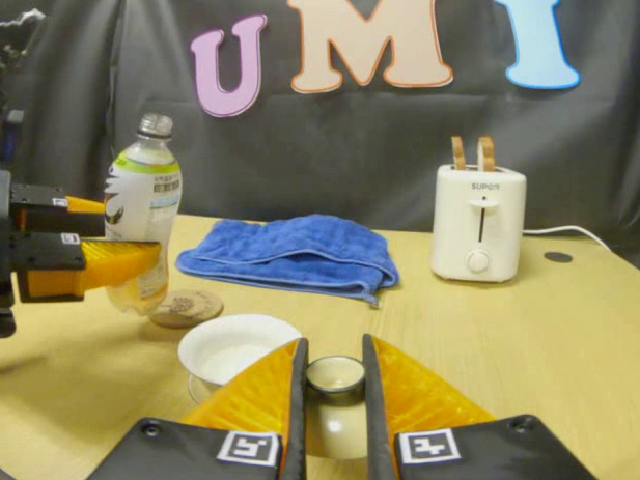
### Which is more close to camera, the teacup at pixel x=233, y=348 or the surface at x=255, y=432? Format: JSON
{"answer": "surface at x=255, y=432"}

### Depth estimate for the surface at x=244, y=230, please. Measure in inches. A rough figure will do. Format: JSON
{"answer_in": 25}

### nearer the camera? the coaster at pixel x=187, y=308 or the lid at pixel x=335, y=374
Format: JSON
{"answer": "lid"}

